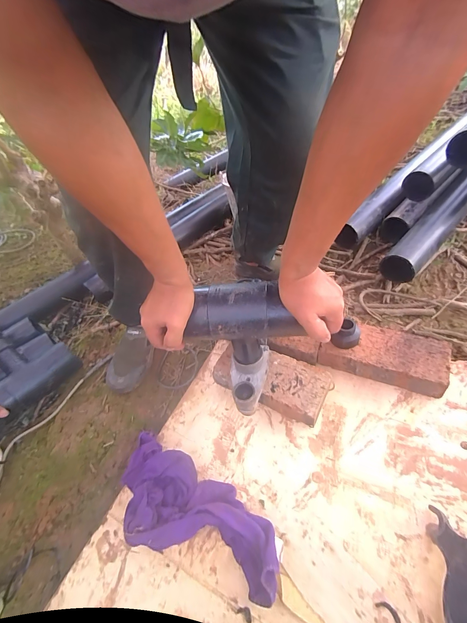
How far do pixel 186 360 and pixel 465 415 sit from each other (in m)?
0.57

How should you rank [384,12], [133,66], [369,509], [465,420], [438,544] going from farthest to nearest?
[465,420] → [369,509] → [438,544] → [133,66] → [384,12]

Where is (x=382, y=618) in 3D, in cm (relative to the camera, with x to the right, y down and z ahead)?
(18.5, 38.2, 35.6)

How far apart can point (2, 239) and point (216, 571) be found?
5.331ft

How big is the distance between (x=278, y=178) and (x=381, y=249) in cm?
52.8

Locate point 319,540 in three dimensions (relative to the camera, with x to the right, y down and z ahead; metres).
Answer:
(0.127, 0.337, 0.422)

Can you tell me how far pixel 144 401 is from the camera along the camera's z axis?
675mm

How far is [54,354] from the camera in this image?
731mm

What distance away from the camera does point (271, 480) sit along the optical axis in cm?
49.0

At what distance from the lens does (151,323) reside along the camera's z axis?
43.2 cm

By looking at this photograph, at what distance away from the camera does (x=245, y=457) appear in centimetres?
52.6

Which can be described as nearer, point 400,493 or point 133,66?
point 133,66

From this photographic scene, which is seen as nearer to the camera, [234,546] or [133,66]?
[133,66]

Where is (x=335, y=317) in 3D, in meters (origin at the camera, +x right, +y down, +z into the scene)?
(0.142, 0.009, 0.400)

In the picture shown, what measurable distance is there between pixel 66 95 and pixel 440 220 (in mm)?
882

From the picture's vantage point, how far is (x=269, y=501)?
0.47 meters

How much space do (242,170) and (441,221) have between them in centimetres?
58.4

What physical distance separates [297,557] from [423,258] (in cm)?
68.8

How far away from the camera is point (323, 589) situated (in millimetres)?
385

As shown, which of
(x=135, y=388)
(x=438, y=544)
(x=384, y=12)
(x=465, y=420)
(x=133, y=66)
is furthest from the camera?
(x=135, y=388)

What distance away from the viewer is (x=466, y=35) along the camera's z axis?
18.5cm

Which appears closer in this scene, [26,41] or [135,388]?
[26,41]

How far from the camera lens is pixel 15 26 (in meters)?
0.19
